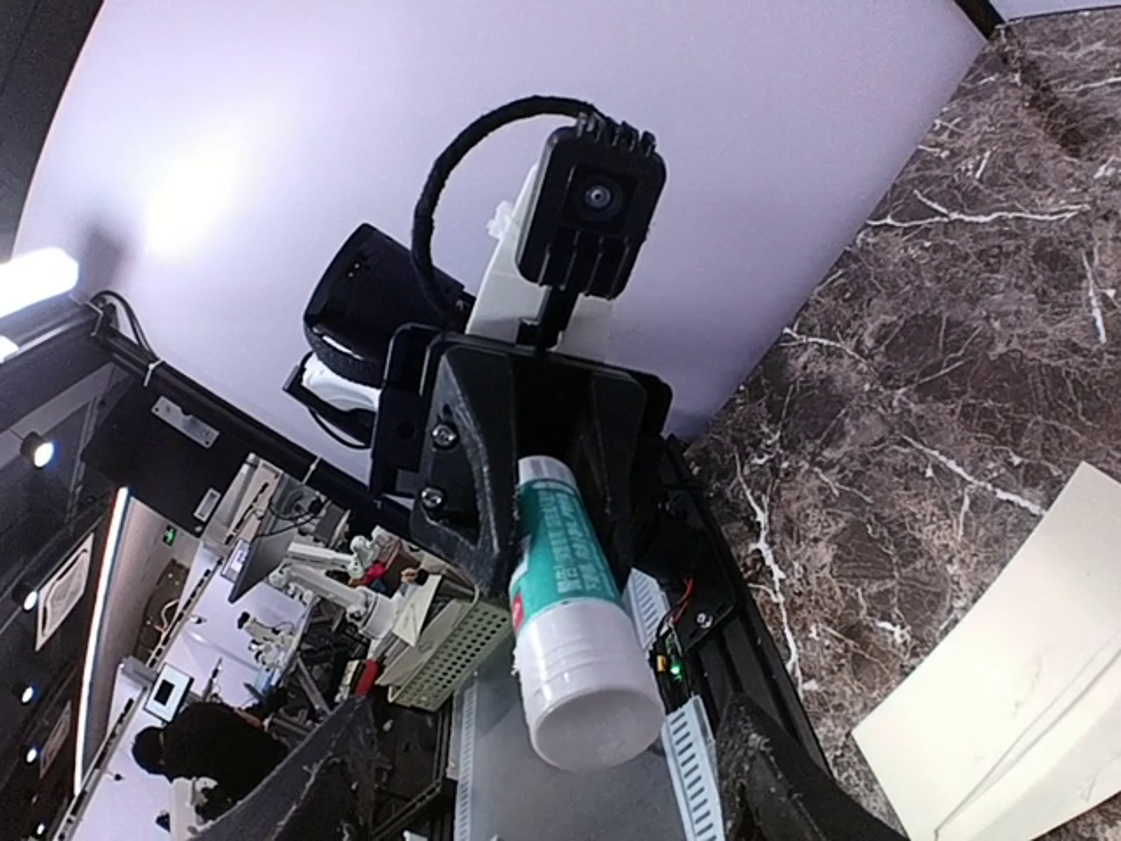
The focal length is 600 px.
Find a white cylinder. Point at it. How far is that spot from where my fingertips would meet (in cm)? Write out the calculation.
Where the fingertips would meet: pixel (546, 726), depth ≈ 9.4 cm
White cylinder: pixel (589, 691), depth ≈ 8.6 cm
Ahead = object depth - fingertip depth = 8.6 - 9.4 = -0.8 cm
Right of the fingertips ≈ 0.7 cm
Down from the fingertips ≈ -1.1 cm
Straight-line distance = sqrt(ahead^2 + right^2 + down^2) = sqrt((-0.8)^2 + 0.7^2 + (-1.1)^2) = 1.5 cm
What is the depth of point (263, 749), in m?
2.15
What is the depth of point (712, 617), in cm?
48.3
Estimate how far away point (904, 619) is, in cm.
32.5
